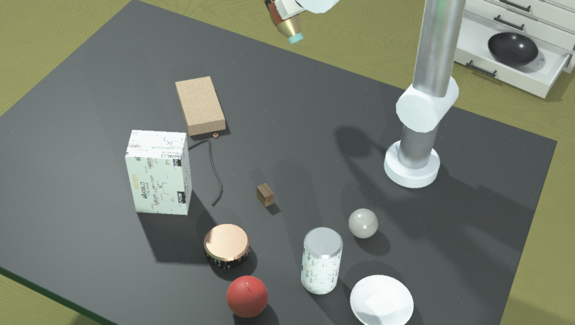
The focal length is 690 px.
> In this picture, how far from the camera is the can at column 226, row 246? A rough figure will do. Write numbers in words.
Four feet.
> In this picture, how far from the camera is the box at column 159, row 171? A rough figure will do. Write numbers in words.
Four feet.
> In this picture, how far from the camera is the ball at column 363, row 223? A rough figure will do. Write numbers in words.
Four feet.
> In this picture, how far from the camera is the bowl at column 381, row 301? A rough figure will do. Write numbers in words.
Four feet.
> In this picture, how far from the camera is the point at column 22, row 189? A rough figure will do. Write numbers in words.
Five feet.
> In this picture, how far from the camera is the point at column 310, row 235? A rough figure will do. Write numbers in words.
Four feet.
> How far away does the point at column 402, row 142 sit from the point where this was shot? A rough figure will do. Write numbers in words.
Five feet.
